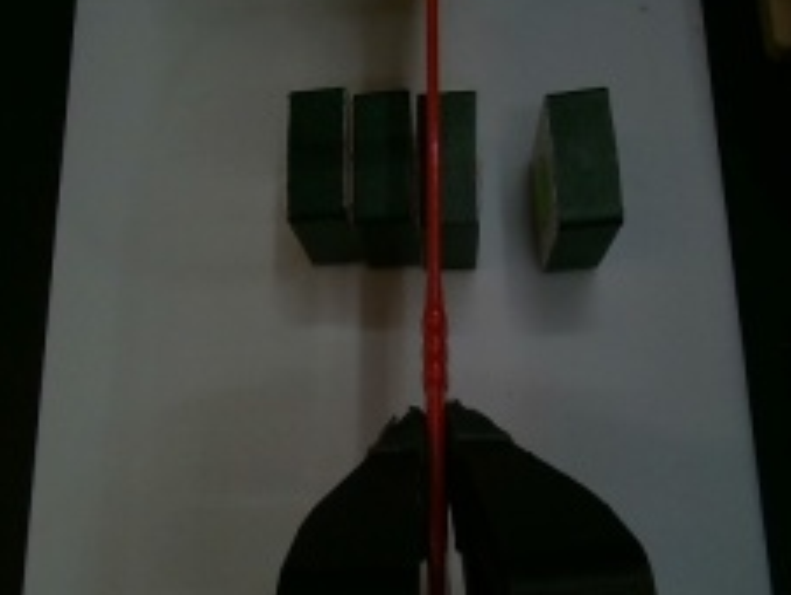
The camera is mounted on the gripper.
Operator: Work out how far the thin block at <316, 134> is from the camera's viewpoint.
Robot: 16.3 cm.
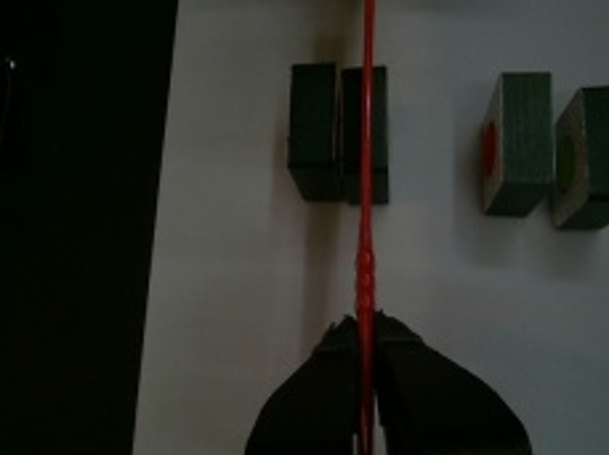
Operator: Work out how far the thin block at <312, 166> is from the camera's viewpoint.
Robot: 15.3 cm.
